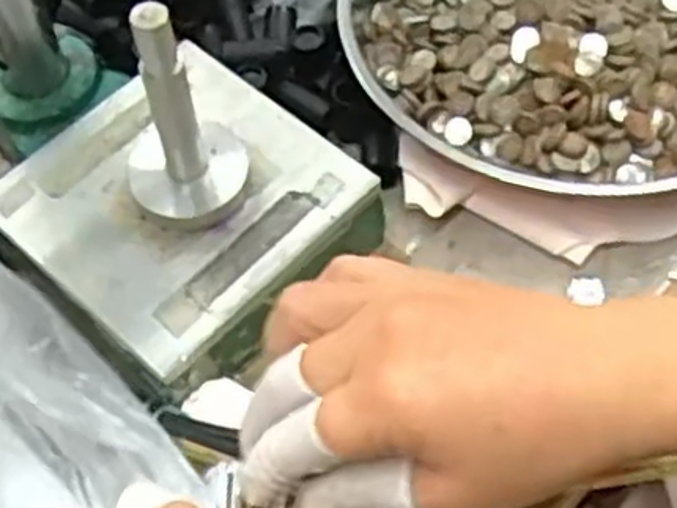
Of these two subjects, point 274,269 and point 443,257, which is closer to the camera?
point 274,269

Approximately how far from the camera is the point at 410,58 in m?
0.47

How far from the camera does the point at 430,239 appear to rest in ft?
1.52

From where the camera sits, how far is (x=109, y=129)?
445 mm

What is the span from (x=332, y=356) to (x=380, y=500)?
0.05 metres

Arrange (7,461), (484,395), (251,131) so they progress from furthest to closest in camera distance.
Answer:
(251,131) > (7,461) > (484,395)

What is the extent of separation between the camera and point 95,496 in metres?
0.39

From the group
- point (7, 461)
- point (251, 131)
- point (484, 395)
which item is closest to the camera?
point (484, 395)

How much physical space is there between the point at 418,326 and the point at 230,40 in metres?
0.23

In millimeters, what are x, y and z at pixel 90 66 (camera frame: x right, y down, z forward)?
(-116, -88, 471)

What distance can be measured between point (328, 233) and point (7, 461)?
149mm

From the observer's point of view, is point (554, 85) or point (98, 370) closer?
point (98, 370)

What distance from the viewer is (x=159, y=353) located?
15.19 inches

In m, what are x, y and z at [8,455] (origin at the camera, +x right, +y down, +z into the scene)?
(-0.122, 0.075, 0.378)

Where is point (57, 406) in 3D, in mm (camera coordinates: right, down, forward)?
(-103, 56, 374)

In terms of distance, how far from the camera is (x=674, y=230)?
1.478ft

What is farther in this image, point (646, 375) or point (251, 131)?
point (251, 131)

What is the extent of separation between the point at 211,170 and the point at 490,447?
17.7 cm

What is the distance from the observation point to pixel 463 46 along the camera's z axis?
467 millimetres

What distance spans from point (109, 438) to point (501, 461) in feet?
0.49

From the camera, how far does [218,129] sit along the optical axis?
0.43 m

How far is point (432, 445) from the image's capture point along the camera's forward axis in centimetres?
30.1

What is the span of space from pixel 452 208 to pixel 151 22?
17.7 centimetres
